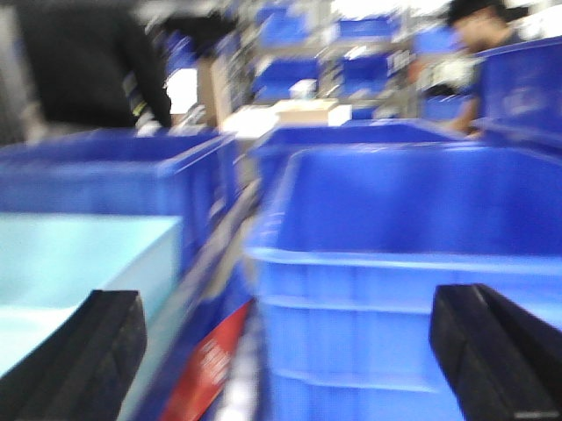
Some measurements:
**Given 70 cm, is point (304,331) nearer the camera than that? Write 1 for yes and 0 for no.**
1

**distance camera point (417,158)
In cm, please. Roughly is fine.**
63 cm.

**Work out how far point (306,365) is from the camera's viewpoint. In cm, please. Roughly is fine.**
32 cm.

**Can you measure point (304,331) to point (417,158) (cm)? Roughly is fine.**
40 cm.

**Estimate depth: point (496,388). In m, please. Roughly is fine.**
0.08 m.

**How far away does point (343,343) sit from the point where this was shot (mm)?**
293 mm.

